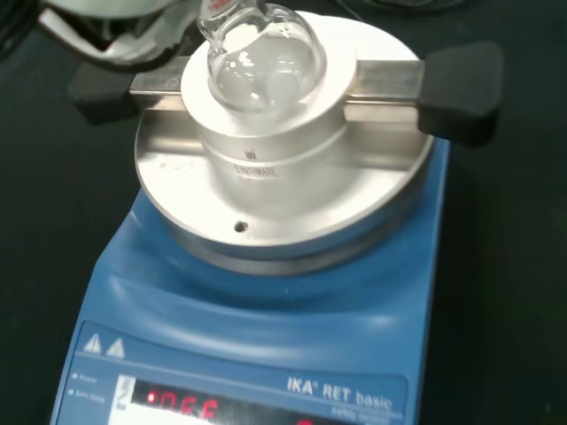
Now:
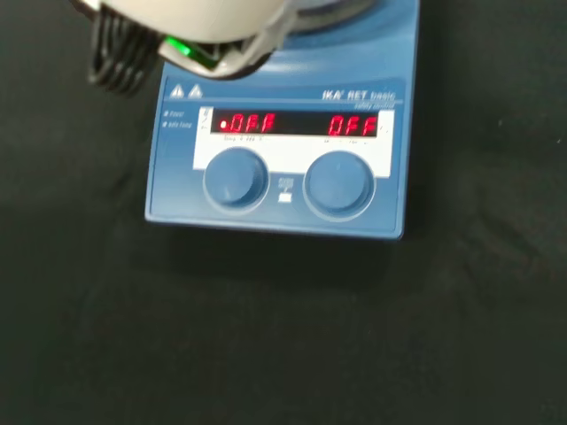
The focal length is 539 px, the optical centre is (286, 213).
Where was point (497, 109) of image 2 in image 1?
[545, 386]
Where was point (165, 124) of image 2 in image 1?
[71, 392]
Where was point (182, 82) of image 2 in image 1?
[102, 332]
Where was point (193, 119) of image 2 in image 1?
[108, 391]
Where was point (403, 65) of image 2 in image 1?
[406, 356]
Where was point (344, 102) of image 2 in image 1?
[317, 400]
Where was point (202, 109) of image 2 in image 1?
[121, 378]
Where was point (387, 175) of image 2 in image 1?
out of view
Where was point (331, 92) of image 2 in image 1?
[299, 381]
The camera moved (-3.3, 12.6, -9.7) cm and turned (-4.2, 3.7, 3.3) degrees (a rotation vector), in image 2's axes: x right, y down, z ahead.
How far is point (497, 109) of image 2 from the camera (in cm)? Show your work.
Same point in image 1: (545, 386)
Lens distortion: small
Without the rotation = (545, 386) rotated by (4.2, -3.7, -3.3) degrees = (507, 326)
Shift in y = 326 − 109 = 217 px
Pixels from centre = 326 − 213 = 113 px
Depth = (focal length × move down − pixels from centre × move ahead) ÷ shift = (539 × 12.6 − 113 × (-9.7)) ÷ 217 = (6791.4 − (-1096.1)) ÷ 217 = 7887.5 ÷ 217 = 36.3 cm
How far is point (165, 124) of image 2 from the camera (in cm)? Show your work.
Same point in image 1: (71, 392)
Lens distortion: small
Without the rotation = (71, 392) rotated by (4.2, -3.7, -3.3) degrees = (45, 366)
Shift in y = 366 − 124 = 242 px
Pixels from centre = 366 − 213 = 153 px
Depth = (focal length × move down − pixels from centre × move ahead) ÷ shift = (539 × 12.6 − 153 × (-9.7)) ÷ 242 = (6791.4 − (-1484.1)) ÷ 242 = 8275.5 ÷ 242 = 34.2 cm
